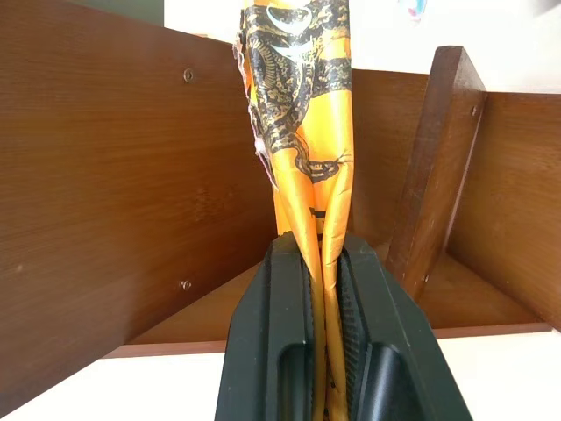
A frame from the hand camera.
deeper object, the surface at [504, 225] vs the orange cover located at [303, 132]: The surface at [504, 225].
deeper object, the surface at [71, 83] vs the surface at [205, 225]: The surface at [205, 225].
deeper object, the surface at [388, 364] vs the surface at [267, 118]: The surface at [267, 118].
